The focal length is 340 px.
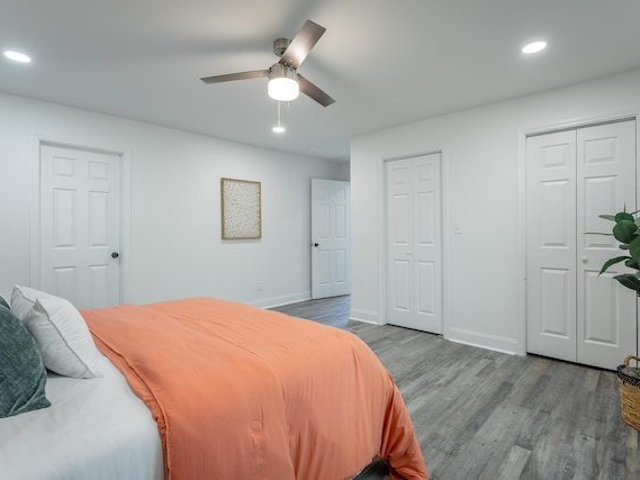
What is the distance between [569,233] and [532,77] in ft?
4.43

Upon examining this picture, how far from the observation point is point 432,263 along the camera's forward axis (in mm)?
3842

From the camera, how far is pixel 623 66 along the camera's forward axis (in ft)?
8.44

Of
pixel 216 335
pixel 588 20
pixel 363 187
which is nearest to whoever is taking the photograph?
pixel 216 335

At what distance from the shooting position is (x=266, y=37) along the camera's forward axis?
2.22m

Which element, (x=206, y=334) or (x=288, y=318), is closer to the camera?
(x=206, y=334)

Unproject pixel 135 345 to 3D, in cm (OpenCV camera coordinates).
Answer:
(-79, 45, 150)

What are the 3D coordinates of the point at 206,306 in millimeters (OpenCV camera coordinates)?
(-773, 453, 2369)

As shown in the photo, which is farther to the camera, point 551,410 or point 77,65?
point 77,65

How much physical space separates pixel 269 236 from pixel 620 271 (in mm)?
4038

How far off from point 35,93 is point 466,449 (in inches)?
170

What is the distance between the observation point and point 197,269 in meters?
4.42

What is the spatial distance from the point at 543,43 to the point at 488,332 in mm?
2492

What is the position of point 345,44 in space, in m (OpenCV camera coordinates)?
(0.17, -1.30, 2.29)

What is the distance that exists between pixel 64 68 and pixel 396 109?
2839 millimetres

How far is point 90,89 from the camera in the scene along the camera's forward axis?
303cm

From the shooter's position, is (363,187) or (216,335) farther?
(363,187)

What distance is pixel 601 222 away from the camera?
2.80 m

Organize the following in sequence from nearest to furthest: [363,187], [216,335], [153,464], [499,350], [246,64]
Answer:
[153,464] → [216,335] → [246,64] → [499,350] → [363,187]

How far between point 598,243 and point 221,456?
10.6 ft

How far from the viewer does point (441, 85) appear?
9.61ft

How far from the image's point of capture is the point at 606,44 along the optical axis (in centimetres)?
226

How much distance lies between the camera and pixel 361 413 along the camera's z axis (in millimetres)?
1522
